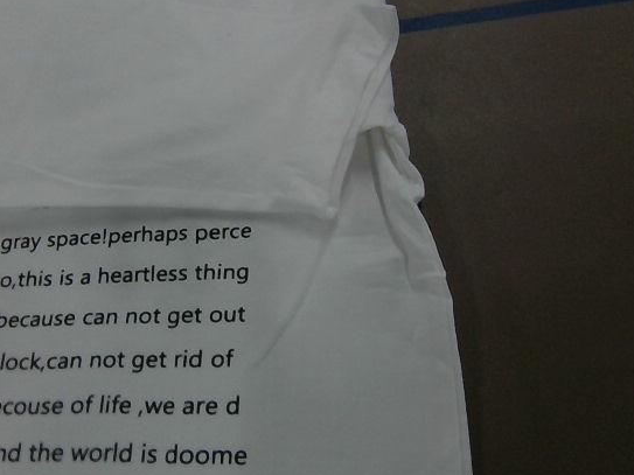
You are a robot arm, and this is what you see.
Input: Report the depth value at the surface at <533, 85>.
Output: Depth: 11.9in.
Input: Estimate the camera's range to the surface at <253, 343>.
Output: The surface at <253, 343> sits about 10.5in away.
Input: Using depth, how far is the surface at <347, 406> from the surface at <533, 85>?
Output: Around 7.9in, point to point.
Input: how about the surface at <36, 194>, is it farther than 6.2in from the camera
Output: yes
Input: I'm checking: the surface at <30, 78> further than 8.4in from the camera?
Output: yes
Input: the depth at the surface at <347, 406>?
Output: It's roughly 10.0in from the lens.
Input: How far is it from the surface at <36, 194> over to the surface at <613, 316>?
Output: 12.2in or so.
Input: I'd like the distance from the camera to the surface at <513, 360>.
Output: Estimated at 10.0in.
